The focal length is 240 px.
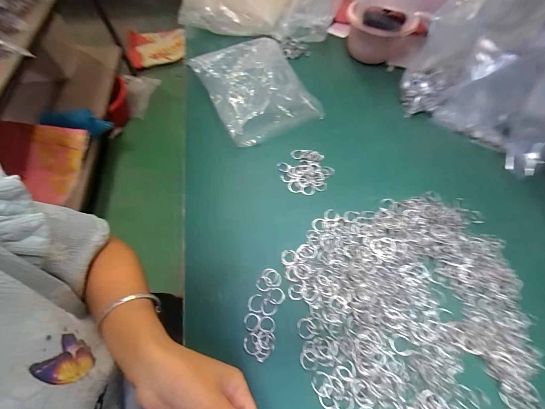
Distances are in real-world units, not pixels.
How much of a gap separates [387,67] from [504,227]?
0.400 metres

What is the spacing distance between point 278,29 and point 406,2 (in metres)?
0.270

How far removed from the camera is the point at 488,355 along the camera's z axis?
0.286 metres

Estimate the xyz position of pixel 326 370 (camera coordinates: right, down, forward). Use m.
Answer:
(0.063, 0.193, 0.280)

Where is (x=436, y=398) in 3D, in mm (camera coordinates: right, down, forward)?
(182, 216, 267)

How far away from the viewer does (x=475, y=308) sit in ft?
1.046

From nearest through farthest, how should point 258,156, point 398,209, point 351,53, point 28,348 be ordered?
point 28,348 < point 398,209 < point 258,156 < point 351,53

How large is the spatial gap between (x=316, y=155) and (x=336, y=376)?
322 mm

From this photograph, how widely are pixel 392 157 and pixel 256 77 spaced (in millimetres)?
295

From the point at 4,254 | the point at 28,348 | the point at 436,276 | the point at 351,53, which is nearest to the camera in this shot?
the point at 28,348

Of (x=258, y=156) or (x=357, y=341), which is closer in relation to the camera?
(x=357, y=341)

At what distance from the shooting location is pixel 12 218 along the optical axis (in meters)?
0.197

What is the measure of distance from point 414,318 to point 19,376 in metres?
0.382

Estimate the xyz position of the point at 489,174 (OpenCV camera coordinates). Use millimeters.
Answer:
(391, -54, 435)

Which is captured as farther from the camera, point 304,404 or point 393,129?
point 393,129

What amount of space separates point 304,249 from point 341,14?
0.579m

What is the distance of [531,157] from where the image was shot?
41.6 cm

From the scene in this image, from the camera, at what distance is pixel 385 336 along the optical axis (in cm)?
29.6

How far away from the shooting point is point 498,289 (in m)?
0.325

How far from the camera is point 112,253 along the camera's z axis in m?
0.314

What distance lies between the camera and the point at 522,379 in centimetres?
27.3

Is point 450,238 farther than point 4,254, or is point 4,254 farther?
point 450,238

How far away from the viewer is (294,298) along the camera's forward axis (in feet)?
1.045
